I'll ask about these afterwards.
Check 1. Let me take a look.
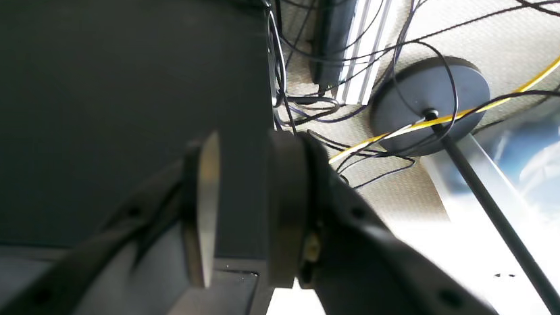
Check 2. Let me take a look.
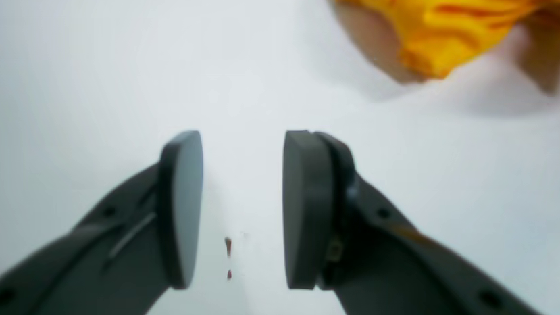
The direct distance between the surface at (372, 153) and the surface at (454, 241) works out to 6.4 cm.
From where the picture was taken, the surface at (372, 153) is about 22.1 cm away.
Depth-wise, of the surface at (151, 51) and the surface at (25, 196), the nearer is the surface at (25, 196).
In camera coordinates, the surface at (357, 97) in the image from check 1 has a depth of 71.0 cm.
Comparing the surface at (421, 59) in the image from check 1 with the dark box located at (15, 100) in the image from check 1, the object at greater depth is the surface at (421, 59) in the image from check 1.
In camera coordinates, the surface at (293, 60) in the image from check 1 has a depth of 65.6 cm.
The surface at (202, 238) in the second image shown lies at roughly 20.5 cm from the camera.
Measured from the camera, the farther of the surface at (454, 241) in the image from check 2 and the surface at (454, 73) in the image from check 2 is the surface at (454, 73) in the image from check 2.
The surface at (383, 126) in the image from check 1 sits 76.9 cm from the camera.
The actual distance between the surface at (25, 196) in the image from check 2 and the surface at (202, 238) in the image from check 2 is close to 13.0 cm.
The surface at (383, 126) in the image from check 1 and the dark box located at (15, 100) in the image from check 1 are 64.0 cm apart.
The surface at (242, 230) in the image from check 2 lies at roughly 20.5 cm from the camera.
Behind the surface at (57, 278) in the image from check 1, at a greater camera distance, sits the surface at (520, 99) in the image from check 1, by 71.2 cm.
